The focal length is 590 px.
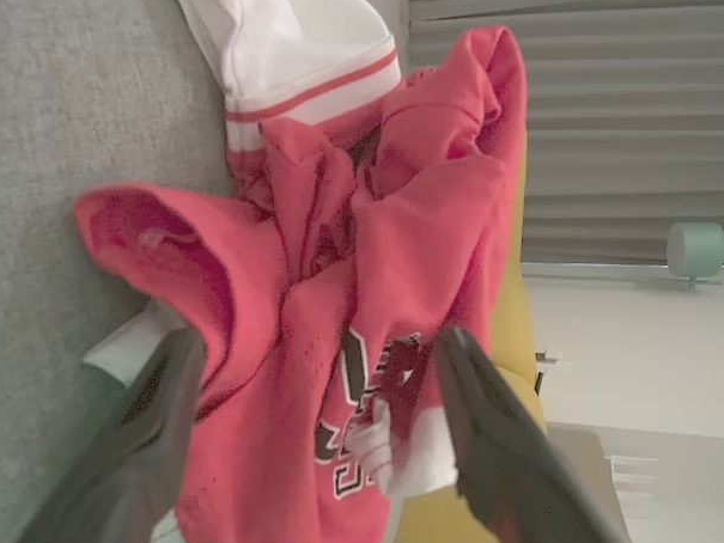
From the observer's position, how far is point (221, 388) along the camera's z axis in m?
0.122

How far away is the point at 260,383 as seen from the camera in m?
0.128

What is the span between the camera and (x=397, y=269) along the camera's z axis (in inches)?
5.27

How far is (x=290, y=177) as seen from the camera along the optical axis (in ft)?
0.487

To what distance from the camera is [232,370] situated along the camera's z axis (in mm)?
121

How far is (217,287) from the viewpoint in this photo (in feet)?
0.404

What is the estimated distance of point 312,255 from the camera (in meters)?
0.148

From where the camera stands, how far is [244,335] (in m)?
0.122

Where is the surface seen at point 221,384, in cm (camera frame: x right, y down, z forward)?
(-2.9, 2.4, 12.0)

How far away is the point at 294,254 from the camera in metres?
0.146
